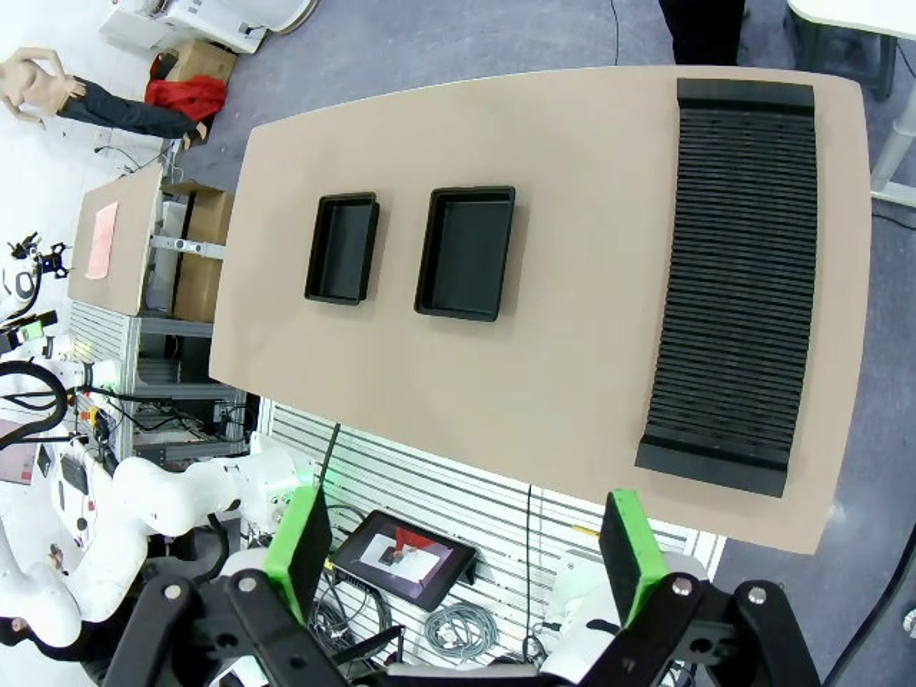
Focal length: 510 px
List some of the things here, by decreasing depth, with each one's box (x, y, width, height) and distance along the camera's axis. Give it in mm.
- red cloth: [145, 76, 81, 46], 2531 mm
- cardboard box: [166, 40, 72, 43], 2455 mm
- cardboard box: [173, 189, 62, 134], 2063 mm
- pink paper sheet: [84, 202, 35, 79], 1950 mm
- white table: [259, 399, 467, 268], 1011 mm
- black plastic tray: [305, 193, 74, 112], 876 mm
- black tablet: [331, 510, 146, 101], 858 mm
- coiled gray cable: [424, 603, 74, 58], 854 mm
- black plastic tray: [415, 186, 100, 136], 744 mm
- black ribbed rack: [637, 79, 180, 418], 526 mm

